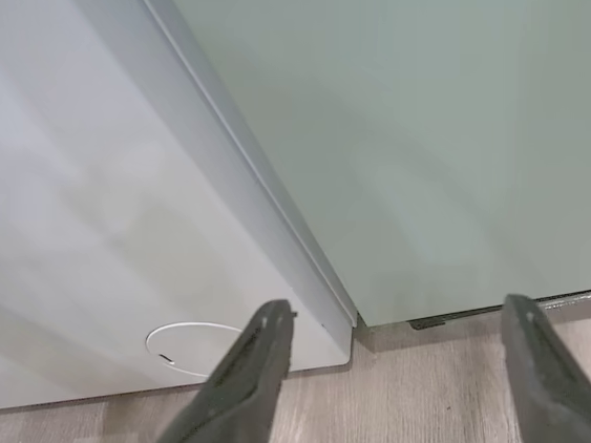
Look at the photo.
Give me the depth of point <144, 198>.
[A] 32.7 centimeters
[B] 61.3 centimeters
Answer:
A
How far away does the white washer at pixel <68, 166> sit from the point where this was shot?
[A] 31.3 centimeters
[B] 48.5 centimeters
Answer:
A
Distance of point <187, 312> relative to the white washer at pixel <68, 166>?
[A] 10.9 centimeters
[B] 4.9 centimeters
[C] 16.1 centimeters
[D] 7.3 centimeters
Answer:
C
